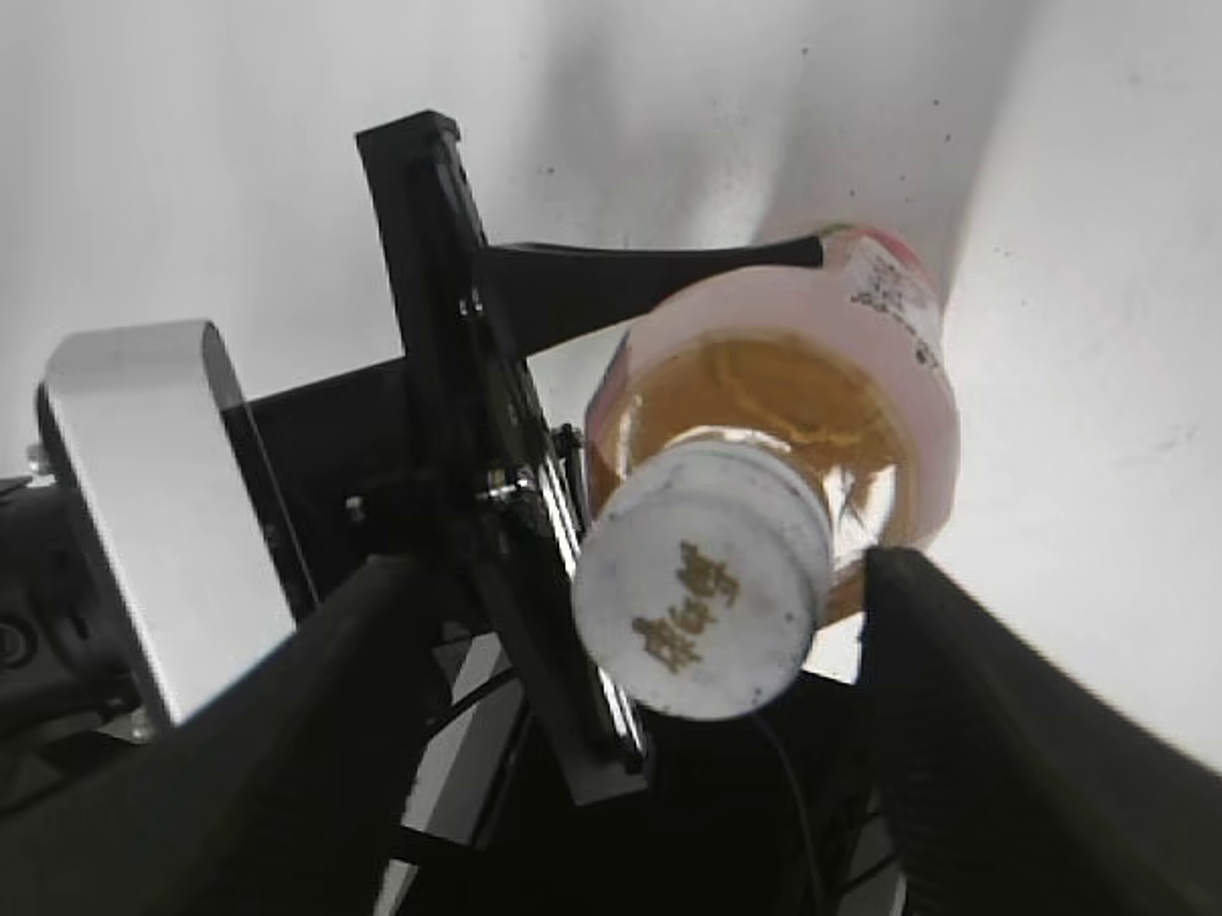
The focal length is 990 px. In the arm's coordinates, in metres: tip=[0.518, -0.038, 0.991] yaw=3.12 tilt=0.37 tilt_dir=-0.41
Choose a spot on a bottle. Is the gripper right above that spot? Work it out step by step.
Bottle: at (773, 424)
Where the gripper would land: (643, 627)
Error right in the image ~ 0.011 m
Error up in the image ~ 0.019 m
Image right, in the arm's axes = (cos(yaw), sin(yaw)) = (cos(3.12), sin(3.12)) = (-1.000, 0.022)
Image up, in the arm's axes = (-sin(yaw), cos(yaw)) = (-0.022, -1.000)
Move = error right * image right + error up * image up = 0.011 * (-1.000, 0.022) + 0.019 * (-0.022, -1.000) = (-0.011, -0.019) m
New position = tip + move = (0.518, -0.038) + (-0.011, -0.019) = (0.507, -0.057) m
Distance to move = sqrt((-0.011)**2 + (-0.019)**2) = 0.022 m
Lined up (within 0.02 m)? 0.022 >= 0.02, so no
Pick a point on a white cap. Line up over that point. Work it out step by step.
White cap: at (704, 568)
Where the gripper would land: (643, 627)
Error right in the image ~ 0.011 m
Error up in the image ~ 0.014 m
Image right, in the arm's axes = (cos(yaw), sin(yaw)) = (cos(3.12), sin(3.12)) = (-1.000, 0.022)
Image up, in the arm's axes = (-sin(yaw), cos(yaw)) = (-0.022, -1.000)
Move = error right * image right + error up * image up = 0.011 * (-1.000, 0.022) + 0.014 * (-0.022, -1.000) = (-0.011, -0.014) m
New position = tip + move = (0.518, -0.038) + (-0.011, -0.014) = (0.507, -0.052) m
Distance to move = sqrt((-0.011)**2 + (-0.014)**2) = 0.018 m
Already lined up (within 0.02 m)? 0.018 < 0.02, so yes
